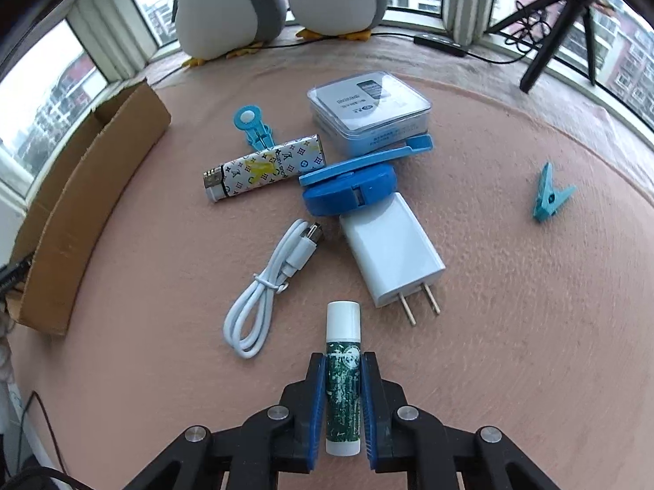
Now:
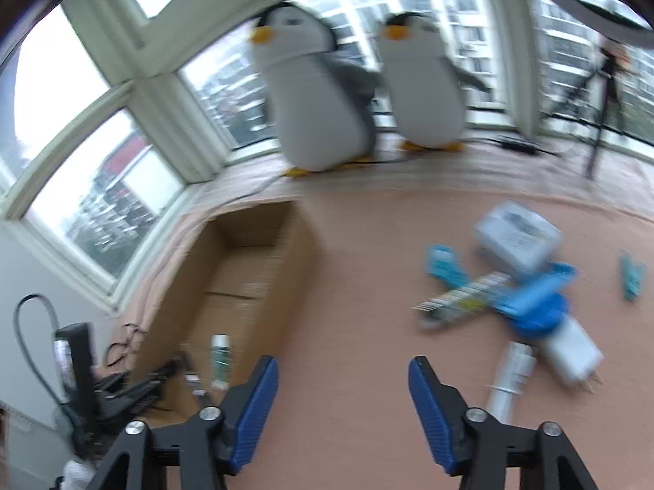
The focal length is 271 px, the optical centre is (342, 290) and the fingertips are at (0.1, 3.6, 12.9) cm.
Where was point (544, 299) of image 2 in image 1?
[356, 166]
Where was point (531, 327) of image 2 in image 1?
[312, 197]
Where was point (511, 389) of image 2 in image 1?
[270, 282]
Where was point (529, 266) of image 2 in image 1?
[356, 130]
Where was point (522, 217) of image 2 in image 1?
[375, 82]
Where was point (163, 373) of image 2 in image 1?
[27, 257]
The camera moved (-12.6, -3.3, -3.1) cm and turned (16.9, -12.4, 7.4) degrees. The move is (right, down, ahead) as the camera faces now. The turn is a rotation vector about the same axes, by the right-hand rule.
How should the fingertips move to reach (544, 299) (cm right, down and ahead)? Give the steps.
In image 1: (356, 166)
Lens distortion: too large to triangulate
Depth ≈ 17.0 cm
Right of the camera ≈ 15.9 cm
Down from the camera ≈ 0.7 cm
From the fingertips = (right, down, depth) - fingertips = (15.9, 0.7, 17.0) - (0.1, 3.6, 12.9) = (15.8, -2.9, 4.1) cm
Between the fingers? no
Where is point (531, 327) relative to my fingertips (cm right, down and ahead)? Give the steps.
In image 1: (312, 197)
Lens distortion: too large to triangulate
Depth ≈ 16.1 cm
Right of the camera ≈ 13.8 cm
Down from the camera ≈ 2.7 cm
From the fingertips = (right, down, depth) - fingertips = (13.8, 2.7, 16.1) - (0.1, 3.6, 12.9) = (13.7, -0.9, 3.2) cm
Between the fingers? no
